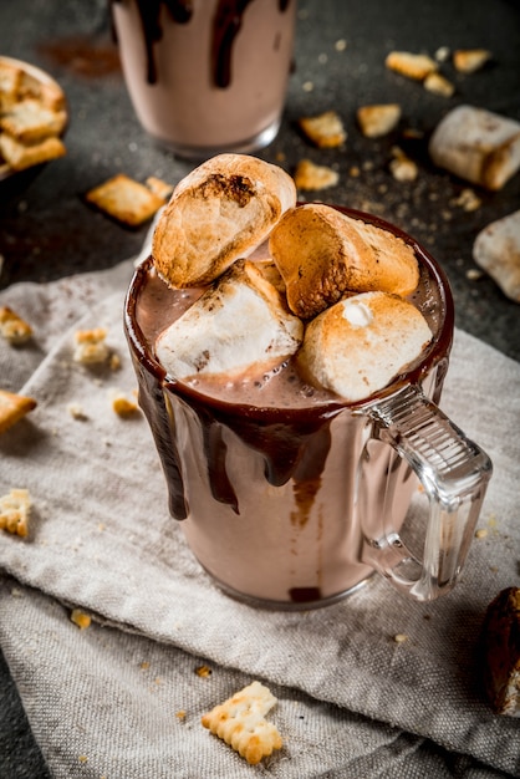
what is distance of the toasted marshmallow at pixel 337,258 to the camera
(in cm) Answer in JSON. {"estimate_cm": 36.2}
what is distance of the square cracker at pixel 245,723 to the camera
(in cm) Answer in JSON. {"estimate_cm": 40.5}
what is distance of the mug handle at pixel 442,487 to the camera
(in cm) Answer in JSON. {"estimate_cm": 34.9}
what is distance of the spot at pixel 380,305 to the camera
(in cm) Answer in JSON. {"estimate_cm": 36.5}
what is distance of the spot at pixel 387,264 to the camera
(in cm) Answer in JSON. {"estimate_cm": 37.3}
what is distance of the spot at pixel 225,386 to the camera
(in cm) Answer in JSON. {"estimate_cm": 36.7}
